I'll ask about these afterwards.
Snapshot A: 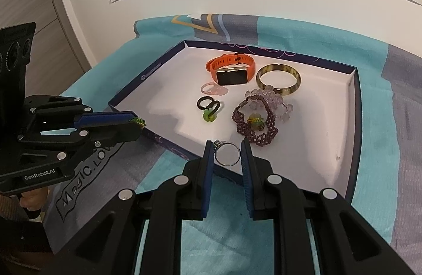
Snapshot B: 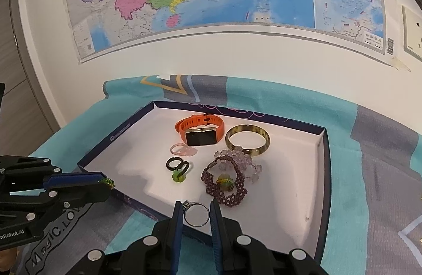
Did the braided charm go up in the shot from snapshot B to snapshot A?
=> yes
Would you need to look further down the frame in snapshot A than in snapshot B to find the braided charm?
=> no
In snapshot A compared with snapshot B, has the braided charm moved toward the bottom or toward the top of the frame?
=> toward the top
